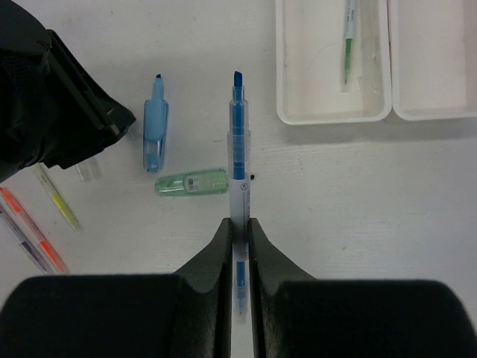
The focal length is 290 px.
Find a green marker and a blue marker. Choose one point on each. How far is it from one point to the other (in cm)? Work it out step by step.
Green marker: pixel (209, 182), depth ≈ 32.2 cm
Blue marker: pixel (156, 107), depth ≈ 33.2 cm
Gap in the image plane ≈ 10.5 cm
Depth gap = 33.2 - 32.2 = 1.0 cm
Straight-line distance = √(gap in the image plane² + depth gap²) = √(10.5² + 1.0²) = 10.5 cm
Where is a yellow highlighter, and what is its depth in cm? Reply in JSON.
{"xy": [70, 216], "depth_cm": 35.9}
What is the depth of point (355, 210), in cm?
31.0
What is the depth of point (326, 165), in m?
0.32
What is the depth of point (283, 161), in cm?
32.2
